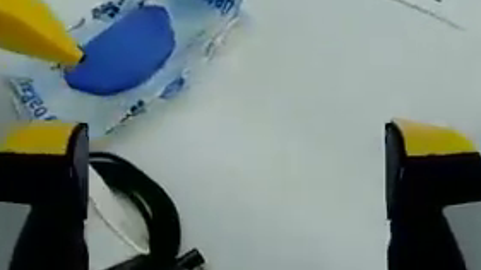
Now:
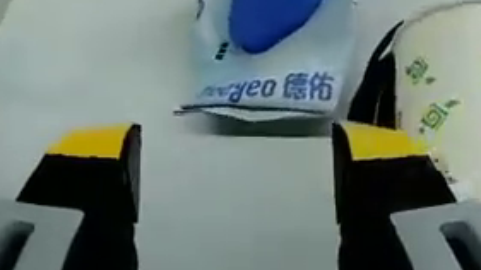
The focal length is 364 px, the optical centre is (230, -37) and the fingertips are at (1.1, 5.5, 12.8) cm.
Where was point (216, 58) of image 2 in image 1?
[52, 67]
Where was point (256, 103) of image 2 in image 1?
[27, 113]
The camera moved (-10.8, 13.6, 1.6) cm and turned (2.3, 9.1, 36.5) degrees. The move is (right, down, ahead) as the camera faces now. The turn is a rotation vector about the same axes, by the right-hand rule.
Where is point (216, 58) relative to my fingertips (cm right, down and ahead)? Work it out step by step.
Same point in image 1: (52, 67)
Lens distortion: too large to triangulate
Depth by eye ≈ 25.9 cm
Right of the camera ≈ -1.1 cm
Down from the camera ≈ 7.0 cm
From the fingertips = (right, down, depth) − fingertips = (-1.1, 7.0, 25.9) − (1.1, 5.5, 12.8) = (-2.2, 1.5, 13.1) cm
Would the fingertips close on that exact spot? no
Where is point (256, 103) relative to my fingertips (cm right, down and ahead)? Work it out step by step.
Same point in image 1: (27, 113)
Lens distortion: too large to triangulate
Depth by eye ≈ 20.3 cm
Right of the camera ≈ 1.5 cm
Down from the camera ≈ 8.3 cm
From the fingertips = (right, down, depth) − fingertips = (1.5, 8.3, 20.3) − (1.1, 5.5, 12.8) = (0.4, 2.8, 7.5) cm
Would the fingertips close on that exact spot? no
